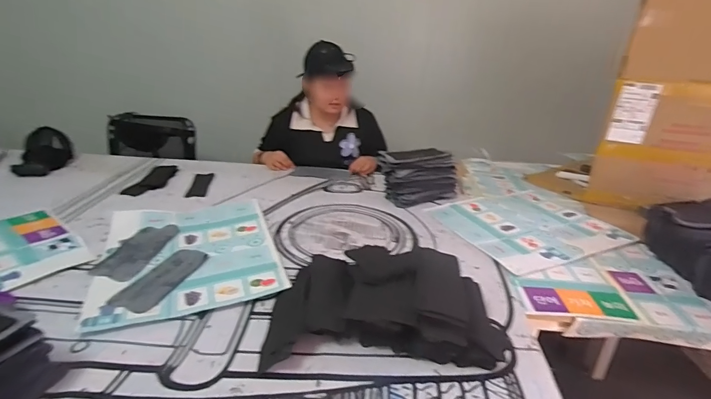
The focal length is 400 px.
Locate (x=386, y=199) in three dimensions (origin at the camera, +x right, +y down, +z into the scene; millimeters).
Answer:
(103, -1, 1350)

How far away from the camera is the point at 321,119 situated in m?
1.737

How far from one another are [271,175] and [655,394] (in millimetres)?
1709

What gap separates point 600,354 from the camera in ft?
5.617

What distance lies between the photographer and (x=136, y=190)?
1.380m

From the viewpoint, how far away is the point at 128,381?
67.4cm

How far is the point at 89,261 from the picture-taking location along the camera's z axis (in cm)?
98.4

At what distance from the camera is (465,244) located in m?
1.080

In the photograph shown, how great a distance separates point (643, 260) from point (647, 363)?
81.7 centimetres

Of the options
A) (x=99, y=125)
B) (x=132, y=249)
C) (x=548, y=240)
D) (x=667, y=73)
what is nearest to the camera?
(x=132, y=249)

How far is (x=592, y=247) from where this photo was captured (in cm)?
110.1

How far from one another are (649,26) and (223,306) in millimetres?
1686

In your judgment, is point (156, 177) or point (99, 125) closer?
point (156, 177)

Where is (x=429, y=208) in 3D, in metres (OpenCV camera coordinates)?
(0.236, 0.028, 1.278)

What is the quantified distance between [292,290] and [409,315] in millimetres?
299

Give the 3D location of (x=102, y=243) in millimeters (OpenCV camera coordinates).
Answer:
(-655, 113, 1040)

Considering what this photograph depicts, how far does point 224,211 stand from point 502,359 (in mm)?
857

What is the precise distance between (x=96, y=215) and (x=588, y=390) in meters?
2.023

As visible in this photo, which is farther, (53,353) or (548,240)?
(548,240)

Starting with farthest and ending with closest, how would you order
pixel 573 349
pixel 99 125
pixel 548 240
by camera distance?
pixel 99 125 → pixel 573 349 → pixel 548 240

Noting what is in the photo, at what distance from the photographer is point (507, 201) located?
1374 millimetres

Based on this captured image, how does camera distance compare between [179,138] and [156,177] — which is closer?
[156,177]

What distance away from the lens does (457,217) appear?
1.221 metres
